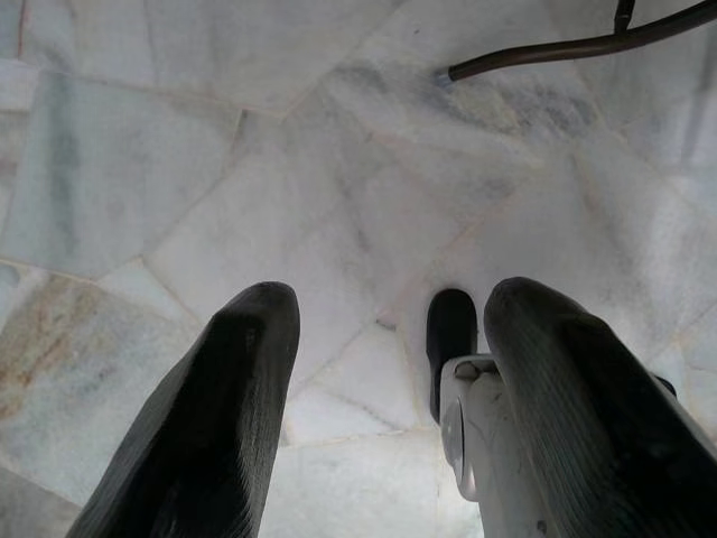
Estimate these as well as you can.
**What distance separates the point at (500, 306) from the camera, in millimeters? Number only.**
96

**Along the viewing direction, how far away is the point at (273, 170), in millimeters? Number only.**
704

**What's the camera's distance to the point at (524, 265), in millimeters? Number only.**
671

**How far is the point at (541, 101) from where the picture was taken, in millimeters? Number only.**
679

